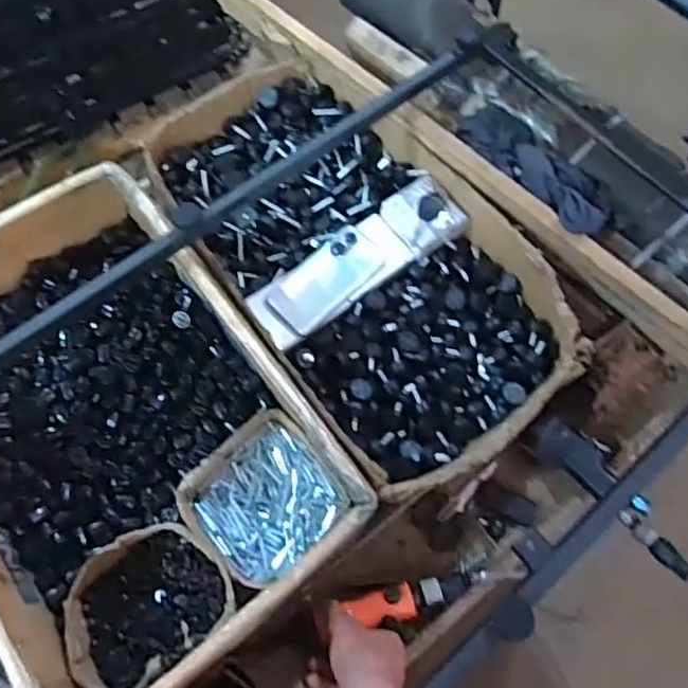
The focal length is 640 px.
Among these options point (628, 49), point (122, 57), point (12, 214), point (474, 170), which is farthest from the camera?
point (122, 57)

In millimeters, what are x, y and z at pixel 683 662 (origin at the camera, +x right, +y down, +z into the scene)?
(663, 605, 1448)

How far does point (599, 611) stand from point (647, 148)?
3.745 feet

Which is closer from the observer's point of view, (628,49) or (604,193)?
(604,193)

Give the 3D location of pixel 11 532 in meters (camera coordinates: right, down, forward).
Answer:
(-0.364, 0.199, 0.721)

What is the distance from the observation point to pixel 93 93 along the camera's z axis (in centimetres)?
157.5

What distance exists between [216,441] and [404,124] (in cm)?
46.8

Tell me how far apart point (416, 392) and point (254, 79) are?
1.631 feet

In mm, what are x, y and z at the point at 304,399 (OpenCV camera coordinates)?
(-44, 53, 698)

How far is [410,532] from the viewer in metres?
0.85

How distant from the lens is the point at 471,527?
0.87 m

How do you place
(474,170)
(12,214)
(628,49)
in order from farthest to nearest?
(628,49) > (474,170) > (12,214)

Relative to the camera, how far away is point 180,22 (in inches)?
62.58

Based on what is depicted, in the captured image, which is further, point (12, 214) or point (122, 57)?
point (122, 57)

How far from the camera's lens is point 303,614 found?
2.660 feet

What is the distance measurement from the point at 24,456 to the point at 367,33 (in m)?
0.76

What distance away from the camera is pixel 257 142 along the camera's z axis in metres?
0.90

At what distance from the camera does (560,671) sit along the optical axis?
56.83 inches

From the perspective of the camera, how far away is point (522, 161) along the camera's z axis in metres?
0.78

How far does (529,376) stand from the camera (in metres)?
0.81

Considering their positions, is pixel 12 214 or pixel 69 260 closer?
pixel 12 214

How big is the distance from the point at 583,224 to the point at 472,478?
0.35 meters

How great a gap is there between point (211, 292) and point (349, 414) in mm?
222
